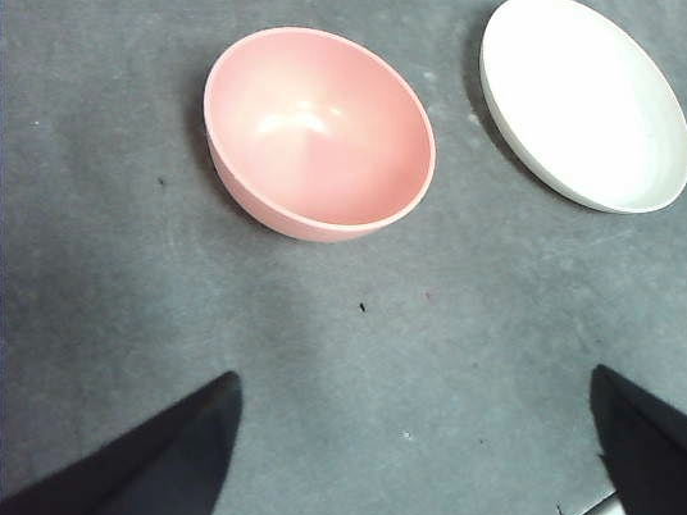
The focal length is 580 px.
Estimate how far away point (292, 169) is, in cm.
33.4
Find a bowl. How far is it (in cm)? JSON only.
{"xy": [319, 133], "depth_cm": 34.9}
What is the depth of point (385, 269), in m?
0.34
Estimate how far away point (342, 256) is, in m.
0.33
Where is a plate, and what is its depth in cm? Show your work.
Pixel: (585, 101)
Endpoints: (492, 15), (676, 199)
Apparent size = √((676 − 492)² + (199 − 15)²) = 260 px
Real size ≈ 19.9 cm
Depth = focal length × real size / apparent size = 580 × 19.9 / 260 = 44.4 cm
